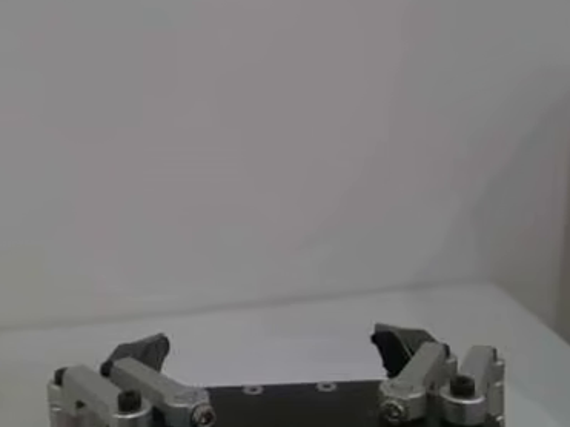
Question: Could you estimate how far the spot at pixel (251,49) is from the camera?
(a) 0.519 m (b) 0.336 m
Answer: a

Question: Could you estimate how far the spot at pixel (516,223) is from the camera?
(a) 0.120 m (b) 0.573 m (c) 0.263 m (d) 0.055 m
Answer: b

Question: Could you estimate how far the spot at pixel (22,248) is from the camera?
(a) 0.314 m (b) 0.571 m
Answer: b

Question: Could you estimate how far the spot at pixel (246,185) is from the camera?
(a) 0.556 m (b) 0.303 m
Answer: a

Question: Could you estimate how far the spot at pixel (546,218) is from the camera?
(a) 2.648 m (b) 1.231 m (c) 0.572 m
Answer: c

